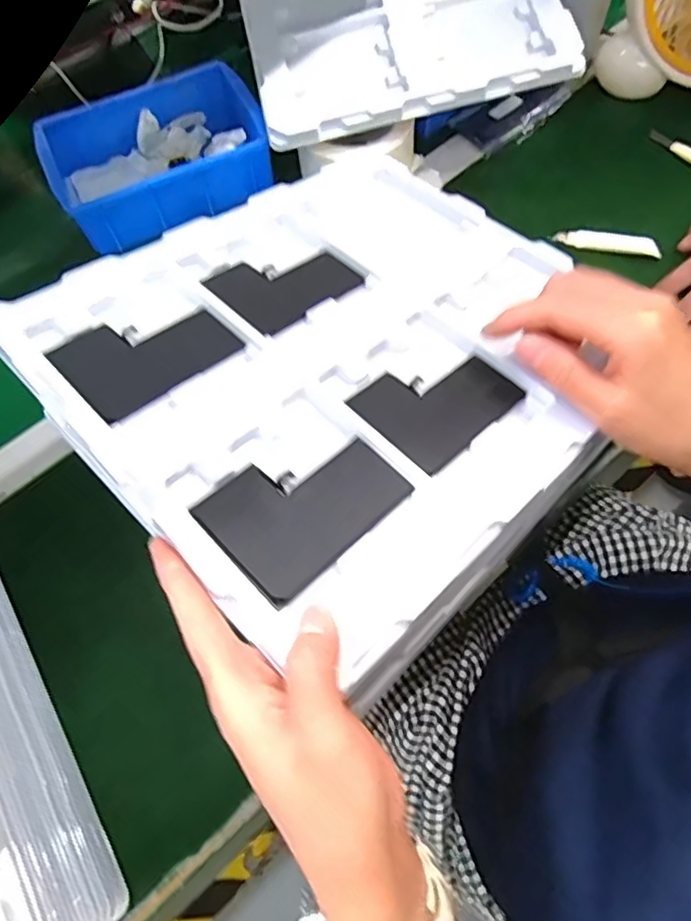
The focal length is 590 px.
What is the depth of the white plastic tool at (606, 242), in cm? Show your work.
Edges: (551, 238), (660, 252)
Actual size parallel to the image plane ≈ 10.2 cm
Size in pixels = sqrt((660 - 551)^2 + (252 - 238)^2) = 110 px
Distance from the camera = focal length * actual size / size in pixels = 590 * 10.2 / 110 = 54.7 cm
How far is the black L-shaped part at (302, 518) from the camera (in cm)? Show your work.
Edges: (234, 563), (367, 444)
Actual size parallel to the image plane ≈ 8.8 cm
Size in pixels = sqrt((367 - 234)^2 + (563 - 444)^2) = 178 px
Distance from the camera = focal length * actual size / size in pixels = 590 * 8.8 / 178 = 29.2 cm
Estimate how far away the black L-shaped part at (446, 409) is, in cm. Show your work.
Edges: (388, 442), (481, 360)
Actual size parallel to the image plane ≈ 7.0 cm
Size in pixels = sqrt((481 - 388)^2 + (442 - 360)^2) = 124 px
Distance from the camera = focal length * actual size / size in pixels = 590 * 7.0 / 124 = 33.3 cm
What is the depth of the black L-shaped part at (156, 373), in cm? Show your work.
Edges: (76, 391), (210, 313)
Actual size parallel to the image plane ≈ 8.8 cm
Size in pixels = sqrt((210 - 76)^2 + (391 - 313)^2) = 155 px
Distance from the camera = focal length * actual size / size in pixels = 590 * 8.8 / 155 = 33.5 cm
